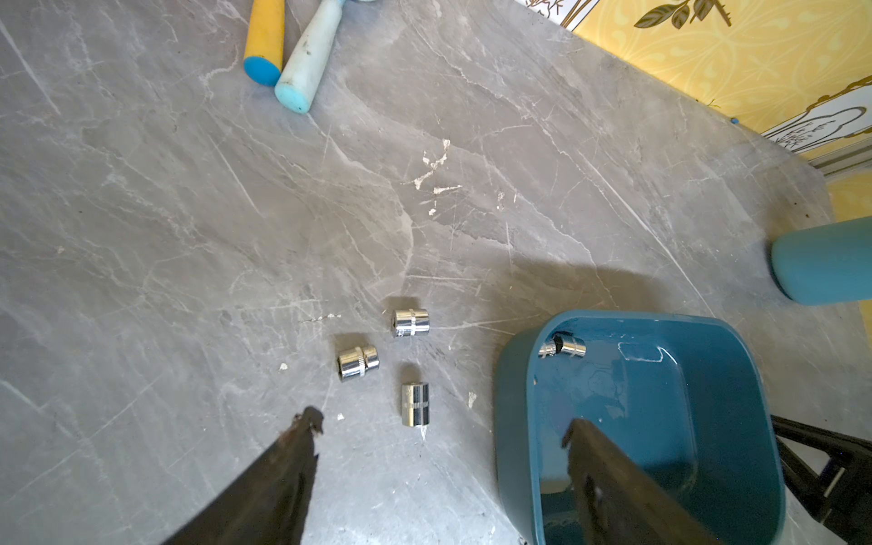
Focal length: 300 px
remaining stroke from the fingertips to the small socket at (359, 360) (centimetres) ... 9.0
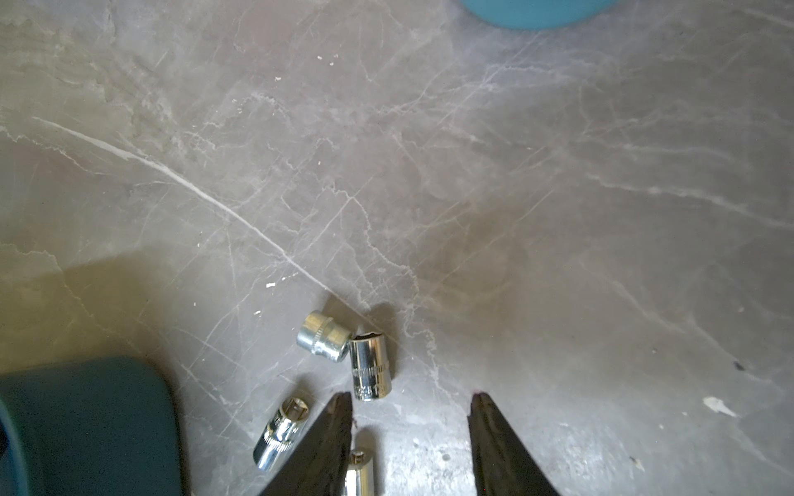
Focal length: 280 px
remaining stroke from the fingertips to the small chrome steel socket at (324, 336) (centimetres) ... 4.0
